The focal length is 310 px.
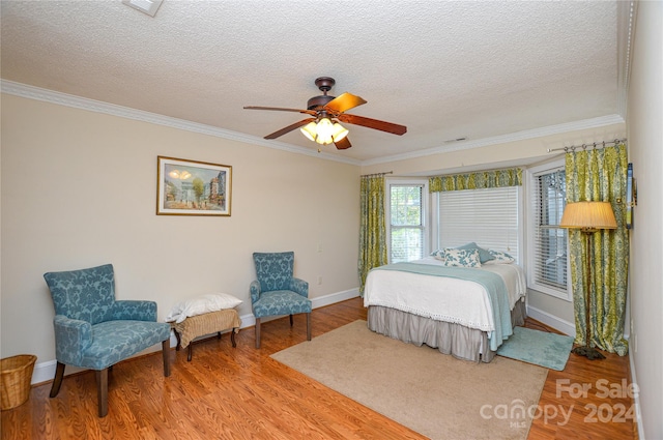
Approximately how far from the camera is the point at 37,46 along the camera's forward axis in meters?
2.06

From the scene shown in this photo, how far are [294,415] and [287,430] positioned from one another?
0.53 ft

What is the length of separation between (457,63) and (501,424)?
100 inches

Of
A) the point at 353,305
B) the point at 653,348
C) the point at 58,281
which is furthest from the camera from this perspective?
the point at 353,305

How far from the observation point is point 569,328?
12.1ft

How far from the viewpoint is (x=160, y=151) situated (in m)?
3.39

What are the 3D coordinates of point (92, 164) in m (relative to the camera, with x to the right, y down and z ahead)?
(-2.27, -0.53, 2.97)

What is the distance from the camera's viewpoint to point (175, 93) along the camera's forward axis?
110 inches

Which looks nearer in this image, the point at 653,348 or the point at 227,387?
the point at 653,348

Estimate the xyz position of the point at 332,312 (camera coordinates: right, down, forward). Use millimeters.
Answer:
(8, 1417, 4789)

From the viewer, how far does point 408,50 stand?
6.83 feet

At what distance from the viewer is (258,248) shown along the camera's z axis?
4.25m

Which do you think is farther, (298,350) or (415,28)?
(298,350)

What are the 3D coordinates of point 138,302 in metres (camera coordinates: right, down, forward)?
(-1.80, 0.77, 2.90)

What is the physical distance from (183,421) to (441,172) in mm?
4515

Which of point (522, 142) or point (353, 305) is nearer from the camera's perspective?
point (522, 142)

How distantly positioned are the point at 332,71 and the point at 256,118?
135cm

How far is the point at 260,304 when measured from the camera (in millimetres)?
3492

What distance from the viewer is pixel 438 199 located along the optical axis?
552cm

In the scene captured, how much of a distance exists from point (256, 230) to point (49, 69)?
253cm

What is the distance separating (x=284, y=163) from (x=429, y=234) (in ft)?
9.40

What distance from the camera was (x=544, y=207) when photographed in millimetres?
4250

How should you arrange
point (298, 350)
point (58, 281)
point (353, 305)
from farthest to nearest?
point (353, 305), point (298, 350), point (58, 281)
